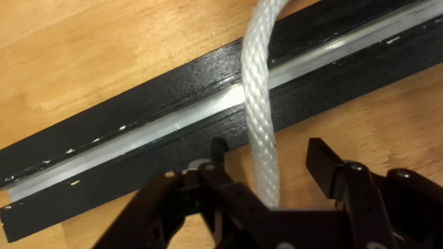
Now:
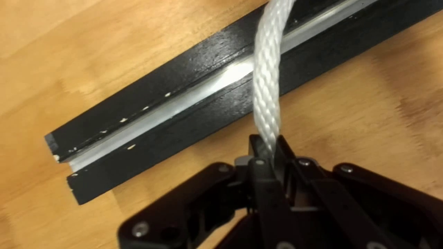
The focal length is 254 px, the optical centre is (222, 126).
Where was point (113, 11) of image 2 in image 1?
[89, 26]
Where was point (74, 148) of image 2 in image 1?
[12, 176]
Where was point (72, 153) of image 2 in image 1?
[9, 181]
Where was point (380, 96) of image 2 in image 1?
[366, 148]
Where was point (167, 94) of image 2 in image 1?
[122, 127]
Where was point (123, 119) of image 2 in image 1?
[70, 150]
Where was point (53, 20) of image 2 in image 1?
[24, 29]
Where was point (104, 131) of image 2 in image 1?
[47, 161]
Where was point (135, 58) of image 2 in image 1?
[105, 78]
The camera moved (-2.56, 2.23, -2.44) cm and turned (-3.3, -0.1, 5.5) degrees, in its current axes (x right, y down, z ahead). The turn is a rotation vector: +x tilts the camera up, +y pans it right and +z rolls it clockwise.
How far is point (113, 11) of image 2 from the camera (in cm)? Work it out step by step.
Same point in image 1: (89, 26)
Lens distortion: small
Corrected for the turn = (89, 26) rotated by (3.3, 0.1, -5.5) degrees = (77, 22)
Shift in x = 77 - 113 = -36 px
Pixels from centre = 77 - 222 = -145 px
Depth = (focal length * move right - pixels from centre * move ahead) / shift = (254 * (-2.56) - (-145) * (-2.44)) / (-36) = (-650.24 - 353.8) / (-36) = -1004.04 / (-36) = 27.9 cm
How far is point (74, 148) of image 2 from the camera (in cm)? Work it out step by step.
Same point in image 1: (12, 176)
Lens distortion: small
Corrected for the turn = (12, 176) rotated by (3.3, 0.1, -5.5) degrees = (20, 180)
Shift in x = 20 - 74 = -54 px
Pixels from centre = 20 - 222 = -202 px
Depth = (focal length * move right - pixels from centre * move ahead) / shift = (254 * (-2.56) - (-202) * (-2.44)) / (-54) = (-650.24 - 492.88) / (-54) = -1143.12 / (-54) = 21.2 cm
